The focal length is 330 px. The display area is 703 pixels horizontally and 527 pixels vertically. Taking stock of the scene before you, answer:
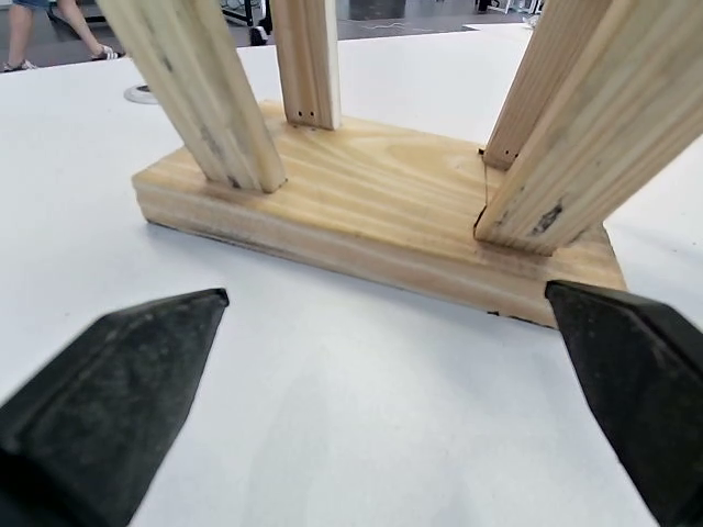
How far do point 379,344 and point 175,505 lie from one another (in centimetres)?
8.8

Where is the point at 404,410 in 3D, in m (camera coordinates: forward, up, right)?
(0.128, -0.050, 0.013)

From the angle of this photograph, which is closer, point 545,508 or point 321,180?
point 545,508

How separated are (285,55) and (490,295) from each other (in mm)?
191

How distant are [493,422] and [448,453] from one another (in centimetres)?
2.3

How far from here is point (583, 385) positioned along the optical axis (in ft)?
0.263

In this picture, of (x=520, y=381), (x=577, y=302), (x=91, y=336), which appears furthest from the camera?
(x=520, y=381)

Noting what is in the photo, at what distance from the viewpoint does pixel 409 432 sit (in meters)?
0.123

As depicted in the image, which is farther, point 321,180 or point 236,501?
point 321,180

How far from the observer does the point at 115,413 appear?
5.7 centimetres

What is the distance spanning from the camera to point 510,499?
11.2 cm

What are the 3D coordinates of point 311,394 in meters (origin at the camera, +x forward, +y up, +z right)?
(0.128, -0.044, -0.023)

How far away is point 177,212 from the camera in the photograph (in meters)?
0.178

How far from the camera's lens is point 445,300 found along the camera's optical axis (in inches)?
6.69

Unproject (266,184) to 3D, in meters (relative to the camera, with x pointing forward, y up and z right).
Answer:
(0.171, 0.049, -0.053)

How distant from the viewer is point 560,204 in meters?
0.137

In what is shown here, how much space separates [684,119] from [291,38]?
0.655 ft

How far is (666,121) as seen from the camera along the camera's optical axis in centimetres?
10.5

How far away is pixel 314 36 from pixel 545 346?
8.43 inches

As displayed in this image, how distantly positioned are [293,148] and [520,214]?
0.144 meters

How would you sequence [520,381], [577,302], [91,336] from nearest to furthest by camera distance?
1. [91,336]
2. [577,302]
3. [520,381]

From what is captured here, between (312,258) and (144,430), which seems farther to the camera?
(312,258)

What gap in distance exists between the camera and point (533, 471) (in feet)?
0.389
